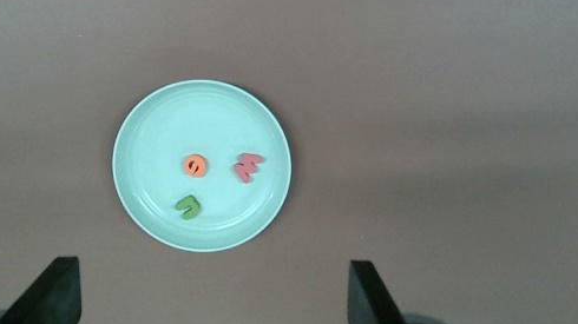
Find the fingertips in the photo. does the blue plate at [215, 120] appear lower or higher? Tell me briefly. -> In the photo, the blue plate at [215, 120] appears higher than the fingertips.
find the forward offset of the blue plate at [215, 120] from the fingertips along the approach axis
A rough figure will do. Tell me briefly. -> Roughly 0.35 meters.
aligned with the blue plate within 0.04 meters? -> yes
